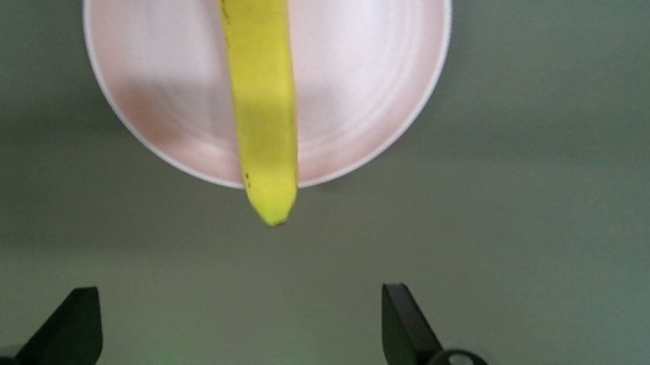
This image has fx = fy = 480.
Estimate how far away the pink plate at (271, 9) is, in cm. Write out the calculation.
Real span ≈ 19.3 cm
Opposite edges: (84, 9), (449, 9)
Span in the image = 449 − 84 = 365 px
Distance from the camera = focal length × real span ÷ span in the image = 480 × 19.3 ÷ 365 = 25.4 cm
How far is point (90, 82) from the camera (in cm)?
29.4
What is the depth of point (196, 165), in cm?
29.9
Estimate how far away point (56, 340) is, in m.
0.12
